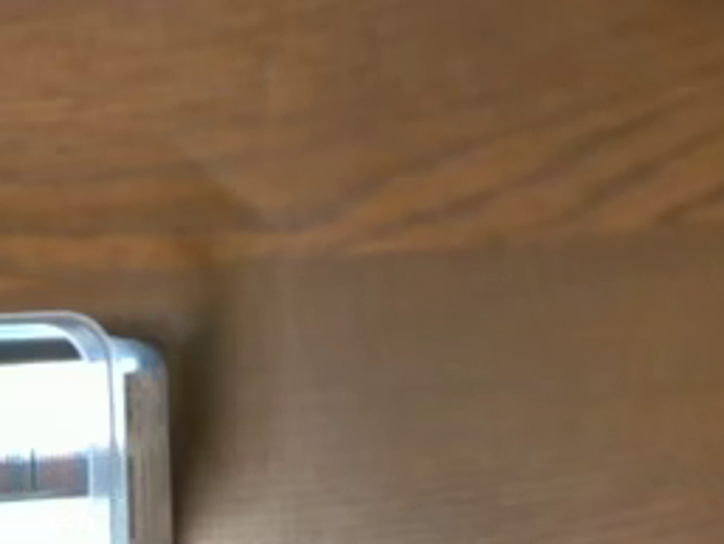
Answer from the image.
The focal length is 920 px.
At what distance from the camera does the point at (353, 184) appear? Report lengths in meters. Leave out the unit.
0.416

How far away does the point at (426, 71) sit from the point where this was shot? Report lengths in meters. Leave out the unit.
0.415

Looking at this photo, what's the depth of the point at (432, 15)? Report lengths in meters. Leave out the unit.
0.417

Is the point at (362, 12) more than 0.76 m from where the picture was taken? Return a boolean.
False

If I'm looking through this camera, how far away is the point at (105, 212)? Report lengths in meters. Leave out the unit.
0.432

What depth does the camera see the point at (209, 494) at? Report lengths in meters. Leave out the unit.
0.415

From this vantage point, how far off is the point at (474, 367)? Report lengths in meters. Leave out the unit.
0.402

